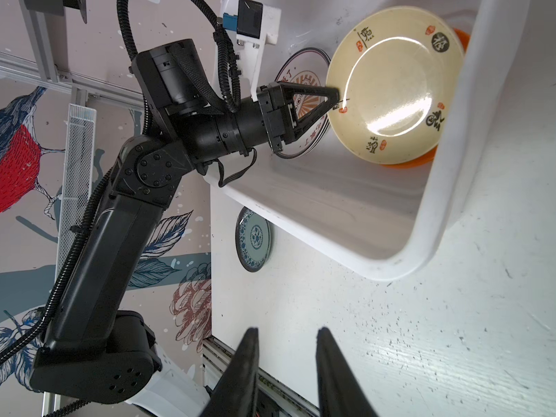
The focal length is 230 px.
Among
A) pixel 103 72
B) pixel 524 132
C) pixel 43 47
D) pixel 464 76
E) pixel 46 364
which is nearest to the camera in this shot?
pixel 464 76

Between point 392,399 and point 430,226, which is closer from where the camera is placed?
point 430,226

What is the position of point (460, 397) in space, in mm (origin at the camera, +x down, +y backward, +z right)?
(188, -243, 194)

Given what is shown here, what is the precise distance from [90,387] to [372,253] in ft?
1.097

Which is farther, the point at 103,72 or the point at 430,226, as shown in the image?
the point at 103,72

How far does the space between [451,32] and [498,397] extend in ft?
1.060

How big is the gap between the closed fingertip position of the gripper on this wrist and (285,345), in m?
0.429

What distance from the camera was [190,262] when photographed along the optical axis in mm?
812

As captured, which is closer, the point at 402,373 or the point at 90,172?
the point at 402,373

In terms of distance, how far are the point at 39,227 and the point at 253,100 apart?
678 millimetres

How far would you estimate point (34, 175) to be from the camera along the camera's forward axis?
2.009 ft

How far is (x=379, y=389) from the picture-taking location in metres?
0.314

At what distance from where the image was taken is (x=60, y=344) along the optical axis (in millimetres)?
256

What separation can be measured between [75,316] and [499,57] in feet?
1.360

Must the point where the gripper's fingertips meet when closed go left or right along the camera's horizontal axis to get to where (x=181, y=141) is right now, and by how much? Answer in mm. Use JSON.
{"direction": "left", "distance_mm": 110}

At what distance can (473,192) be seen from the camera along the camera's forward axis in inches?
9.39

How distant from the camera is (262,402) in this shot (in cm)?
51.8

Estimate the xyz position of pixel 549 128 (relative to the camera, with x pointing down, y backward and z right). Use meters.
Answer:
(-0.066, -0.196, 0.239)

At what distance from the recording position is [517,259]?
21.1 cm

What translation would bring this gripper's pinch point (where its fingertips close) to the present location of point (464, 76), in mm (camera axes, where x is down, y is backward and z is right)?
(-121, -36, 106)

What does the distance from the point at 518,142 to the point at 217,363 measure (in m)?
0.805

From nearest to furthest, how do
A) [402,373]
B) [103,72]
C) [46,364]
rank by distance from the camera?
[46,364] → [402,373] → [103,72]

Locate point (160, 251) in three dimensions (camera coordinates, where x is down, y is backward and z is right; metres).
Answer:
(0.126, -0.760, -0.372)

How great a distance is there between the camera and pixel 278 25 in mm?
249

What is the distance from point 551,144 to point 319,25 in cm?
35.4

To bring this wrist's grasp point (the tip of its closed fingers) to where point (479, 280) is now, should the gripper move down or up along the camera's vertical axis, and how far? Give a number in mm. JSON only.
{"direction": "down", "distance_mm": 20}

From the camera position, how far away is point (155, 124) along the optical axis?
27.3 cm
